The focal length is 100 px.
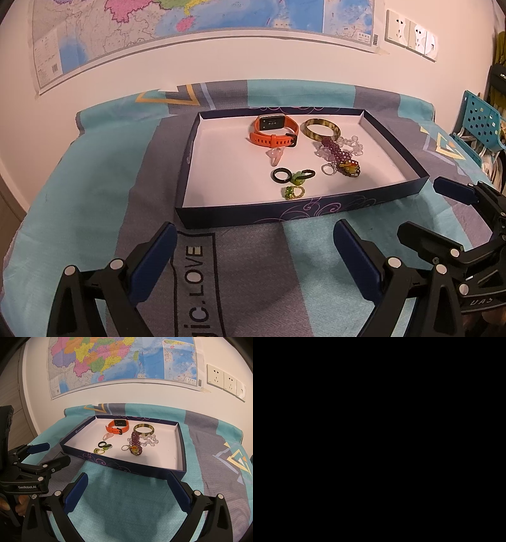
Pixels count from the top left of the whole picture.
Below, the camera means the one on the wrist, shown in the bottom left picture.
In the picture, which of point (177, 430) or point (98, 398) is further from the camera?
point (98, 398)

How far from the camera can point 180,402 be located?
316 mm

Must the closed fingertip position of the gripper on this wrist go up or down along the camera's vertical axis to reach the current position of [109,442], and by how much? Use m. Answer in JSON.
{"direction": "up", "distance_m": 0.045}

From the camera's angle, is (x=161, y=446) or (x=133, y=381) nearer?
(x=161, y=446)

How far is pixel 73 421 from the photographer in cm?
42.1

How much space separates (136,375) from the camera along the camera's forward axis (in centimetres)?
30.9

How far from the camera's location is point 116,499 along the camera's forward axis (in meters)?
0.137

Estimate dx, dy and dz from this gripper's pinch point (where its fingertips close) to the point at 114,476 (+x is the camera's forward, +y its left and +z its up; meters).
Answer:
(0.043, 0.024, -0.020)

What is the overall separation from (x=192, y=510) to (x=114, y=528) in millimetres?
110

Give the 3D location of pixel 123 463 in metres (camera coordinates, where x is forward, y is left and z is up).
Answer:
(0.163, 0.006, -0.029)

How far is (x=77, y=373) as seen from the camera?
360 millimetres

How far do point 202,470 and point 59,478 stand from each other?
1.016 feet

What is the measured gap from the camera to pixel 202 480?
0.139 m

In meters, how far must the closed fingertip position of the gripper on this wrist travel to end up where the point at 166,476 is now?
0.071

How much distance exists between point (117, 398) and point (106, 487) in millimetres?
378

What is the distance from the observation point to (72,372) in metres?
0.360

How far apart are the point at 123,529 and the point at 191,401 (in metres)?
0.439

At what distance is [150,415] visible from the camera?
37.5 centimetres

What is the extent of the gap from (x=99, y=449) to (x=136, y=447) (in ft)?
0.298

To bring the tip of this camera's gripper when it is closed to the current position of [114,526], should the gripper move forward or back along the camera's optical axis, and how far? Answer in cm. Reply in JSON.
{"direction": "back", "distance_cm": 2.8}

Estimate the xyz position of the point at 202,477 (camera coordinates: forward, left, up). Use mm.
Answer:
(143, -153, -63)

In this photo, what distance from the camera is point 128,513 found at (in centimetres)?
11.8

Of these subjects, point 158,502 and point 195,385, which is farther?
point 195,385

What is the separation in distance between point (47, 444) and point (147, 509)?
241mm

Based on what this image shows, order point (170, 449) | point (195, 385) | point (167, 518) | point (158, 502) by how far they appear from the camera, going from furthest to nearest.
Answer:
point (195, 385)
point (170, 449)
point (158, 502)
point (167, 518)

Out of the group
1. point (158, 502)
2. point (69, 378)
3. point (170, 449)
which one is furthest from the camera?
point (69, 378)

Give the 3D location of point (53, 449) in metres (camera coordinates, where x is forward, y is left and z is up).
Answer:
(0.251, 0.238, -0.010)
